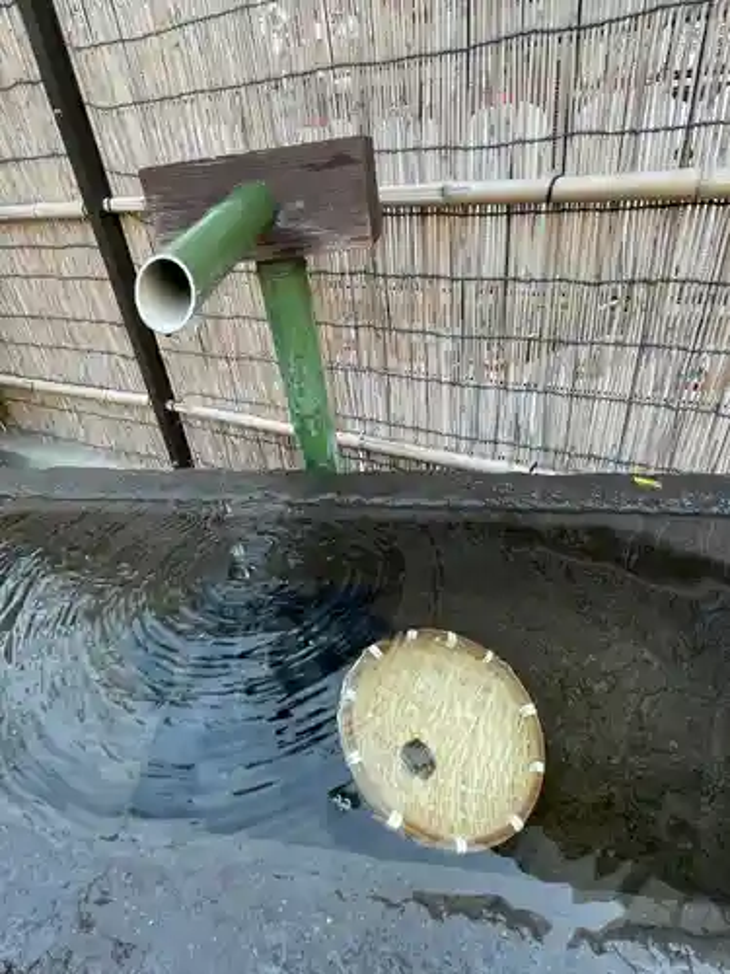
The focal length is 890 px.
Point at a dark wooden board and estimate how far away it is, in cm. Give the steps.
Pixel: (296, 186)
Edges: (145, 191), (378, 197)
Apparent size = sqrt((378 - 145)^2 + (197 - 191)^2) = 233 px
Physical size: about 25.6 cm
Depth = focal length * physical size / apparent size = 890 * 25.6 / 233 = 97.8 cm
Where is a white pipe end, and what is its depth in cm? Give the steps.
Pixel: (164, 295)
Edges: (160, 254), (168, 334)
Apparent size = sqrt((168 - 160)^2 + (334 - 254)^2) = 80 px
Physical size: about 7.3 cm
Depth = focal length * physical size / apparent size = 890 * 7.3 / 80 = 81.2 cm
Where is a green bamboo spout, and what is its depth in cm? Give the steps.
Pixel: (201, 258)
Edges: (143, 320), (267, 189)
Apparent size = sqrt((267 - 143)^2 + (320 - 189)^2) = 180 px
Physical size: about 16.5 cm
Depth = focal length * physical size / apparent size = 890 * 16.5 / 180 = 81.6 cm
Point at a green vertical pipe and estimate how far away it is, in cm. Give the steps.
Pixel: (300, 359)
Edges: (281, 260), (324, 470)
Apparent size = sqrt((324 - 281)^2 + (470 - 260)^2) = 214 px
Physical size: about 27.5 cm
Depth = focal length * physical size / apparent size = 890 * 27.5 / 214 = 114.4 cm
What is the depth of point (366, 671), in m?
1.022
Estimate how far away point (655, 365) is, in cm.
136.5
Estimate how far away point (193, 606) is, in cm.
114.6
